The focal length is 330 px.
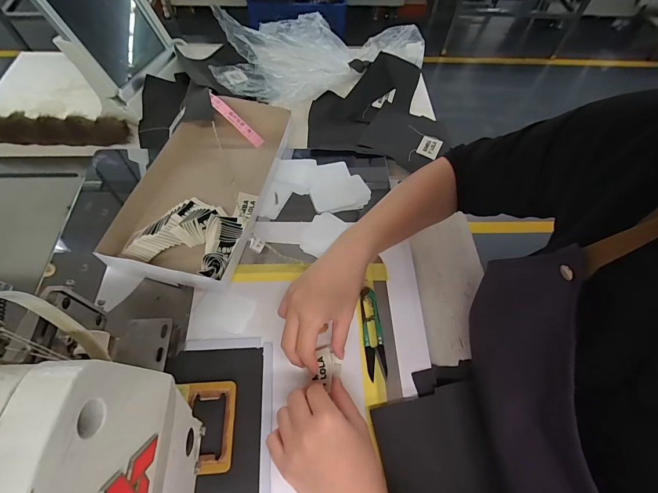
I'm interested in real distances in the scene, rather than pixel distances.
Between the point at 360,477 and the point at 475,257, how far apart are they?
33.9cm

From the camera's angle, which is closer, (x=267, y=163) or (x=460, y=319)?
(x=460, y=319)

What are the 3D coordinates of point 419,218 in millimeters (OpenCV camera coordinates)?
(106, -33, 389)

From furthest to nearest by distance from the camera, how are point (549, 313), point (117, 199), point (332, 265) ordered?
point (117, 199) → point (332, 265) → point (549, 313)

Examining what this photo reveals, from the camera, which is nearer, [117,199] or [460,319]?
[460,319]

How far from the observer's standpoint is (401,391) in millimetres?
358

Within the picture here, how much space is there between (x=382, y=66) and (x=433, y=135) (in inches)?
6.44

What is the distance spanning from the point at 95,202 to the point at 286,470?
43.1cm

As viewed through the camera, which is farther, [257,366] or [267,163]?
[267,163]

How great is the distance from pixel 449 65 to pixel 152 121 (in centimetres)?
243.6

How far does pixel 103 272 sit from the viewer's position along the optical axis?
16.06 inches

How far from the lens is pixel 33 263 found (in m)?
0.421

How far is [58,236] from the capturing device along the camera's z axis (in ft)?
1.459

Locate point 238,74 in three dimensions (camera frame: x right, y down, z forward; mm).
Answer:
(-172, -326, 624)

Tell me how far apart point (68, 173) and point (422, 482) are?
623 millimetres

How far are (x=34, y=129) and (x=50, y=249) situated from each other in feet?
0.727

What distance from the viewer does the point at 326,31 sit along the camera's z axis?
1.848 ft

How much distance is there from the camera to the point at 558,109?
7.333 ft

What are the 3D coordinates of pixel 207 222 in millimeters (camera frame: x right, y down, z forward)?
(-161, -32, 438)

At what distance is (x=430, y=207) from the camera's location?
393mm

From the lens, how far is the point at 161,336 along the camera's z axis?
0.361 m

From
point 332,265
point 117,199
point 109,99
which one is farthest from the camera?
point 109,99

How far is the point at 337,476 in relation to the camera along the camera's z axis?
0.846ft
